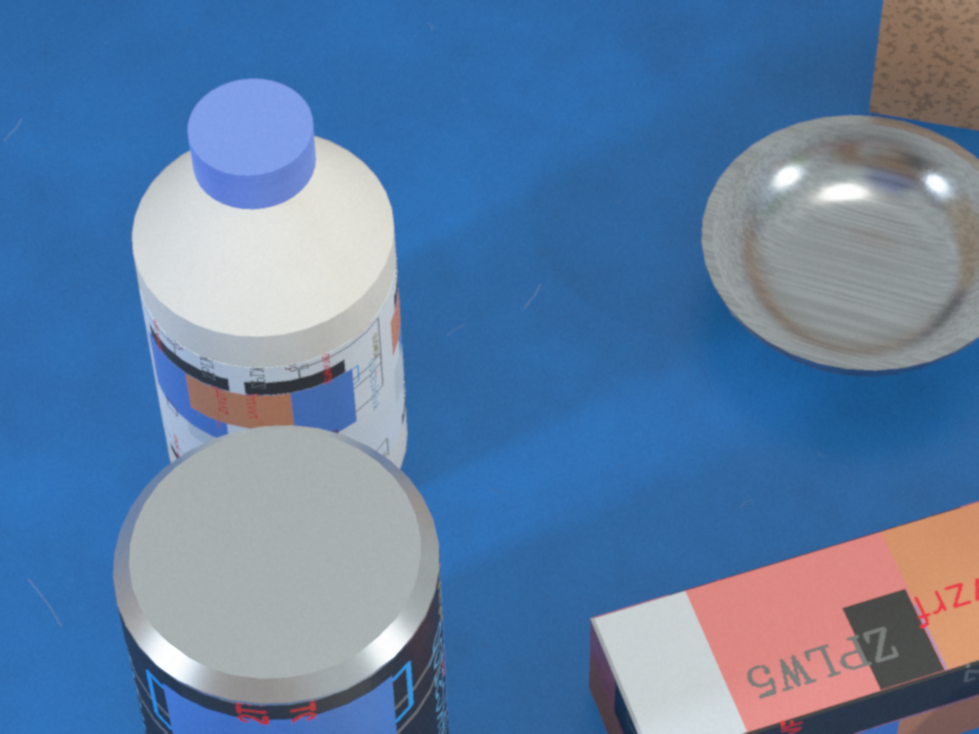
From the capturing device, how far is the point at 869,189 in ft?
2.946

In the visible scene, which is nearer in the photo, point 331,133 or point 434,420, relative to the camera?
point 434,420

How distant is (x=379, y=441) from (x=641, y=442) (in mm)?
76

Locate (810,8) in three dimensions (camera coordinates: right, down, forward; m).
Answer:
(0.097, -0.108, 0.947)

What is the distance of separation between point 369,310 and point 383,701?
0.376 ft

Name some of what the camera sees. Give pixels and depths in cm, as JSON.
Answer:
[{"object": "bowl", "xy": [850, 245], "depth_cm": 89.0}]

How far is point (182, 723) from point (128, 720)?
0.100 m

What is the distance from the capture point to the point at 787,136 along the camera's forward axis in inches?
35.03

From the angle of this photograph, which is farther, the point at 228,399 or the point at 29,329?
the point at 29,329

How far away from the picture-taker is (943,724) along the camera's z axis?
2.611ft

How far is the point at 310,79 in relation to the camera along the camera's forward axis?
0.934 meters

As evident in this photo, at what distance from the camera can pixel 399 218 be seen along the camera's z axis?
90.3 cm

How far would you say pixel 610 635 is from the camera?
30.72 inches

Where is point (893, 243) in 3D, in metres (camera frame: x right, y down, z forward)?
(0.114, -0.035, 0.890)

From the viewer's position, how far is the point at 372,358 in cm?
79.7

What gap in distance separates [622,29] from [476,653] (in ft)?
0.720

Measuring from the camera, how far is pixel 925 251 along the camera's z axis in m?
0.888

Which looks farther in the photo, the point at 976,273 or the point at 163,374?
the point at 976,273
